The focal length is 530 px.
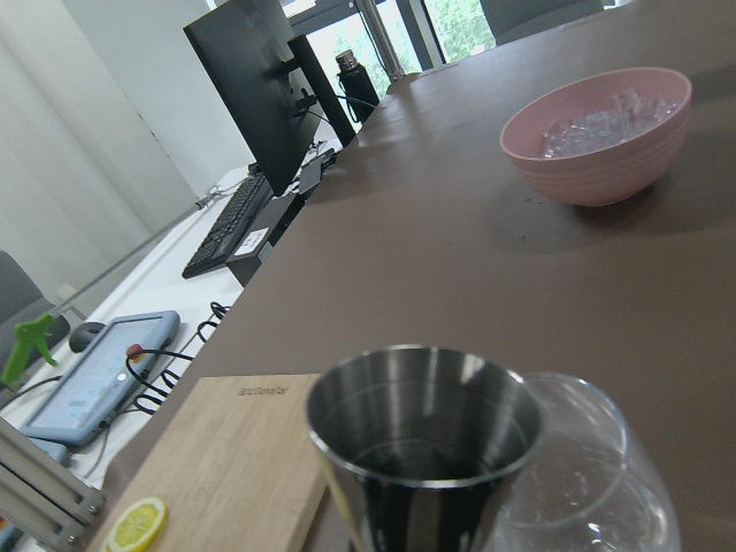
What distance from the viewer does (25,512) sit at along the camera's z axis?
20.42 inches

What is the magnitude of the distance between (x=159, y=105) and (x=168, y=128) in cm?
9.9

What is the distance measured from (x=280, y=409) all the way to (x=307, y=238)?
38.7cm

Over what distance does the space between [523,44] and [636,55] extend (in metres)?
0.349

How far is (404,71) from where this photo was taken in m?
1.369

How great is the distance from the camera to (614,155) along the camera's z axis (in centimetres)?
51.3

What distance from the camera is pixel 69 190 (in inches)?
97.56

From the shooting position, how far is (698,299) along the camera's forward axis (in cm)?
45.0

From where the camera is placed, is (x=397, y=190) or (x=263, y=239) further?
(x=263, y=239)

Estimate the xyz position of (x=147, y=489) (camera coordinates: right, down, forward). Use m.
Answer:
(-0.226, 0.215, 0.546)

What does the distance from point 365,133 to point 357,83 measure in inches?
8.97

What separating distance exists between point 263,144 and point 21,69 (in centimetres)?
181.7

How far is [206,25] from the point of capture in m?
0.889

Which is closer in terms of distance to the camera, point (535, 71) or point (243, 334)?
point (243, 334)

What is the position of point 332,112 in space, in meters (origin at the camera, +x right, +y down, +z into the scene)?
(-0.077, -0.362, 1.160)

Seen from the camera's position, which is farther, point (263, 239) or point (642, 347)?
point (263, 239)

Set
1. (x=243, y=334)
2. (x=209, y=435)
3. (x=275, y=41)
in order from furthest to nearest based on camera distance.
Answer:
1. (x=275, y=41)
2. (x=243, y=334)
3. (x=209, y=435)

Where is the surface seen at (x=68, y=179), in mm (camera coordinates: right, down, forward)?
(-1374, -454, 2445)

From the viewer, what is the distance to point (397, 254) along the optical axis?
0.720m

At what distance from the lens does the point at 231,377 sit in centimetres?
63.6

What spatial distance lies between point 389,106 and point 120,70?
1447 mm

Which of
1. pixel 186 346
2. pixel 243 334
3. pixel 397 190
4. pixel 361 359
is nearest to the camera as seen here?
pixel 361 359

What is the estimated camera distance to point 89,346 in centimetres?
111.1
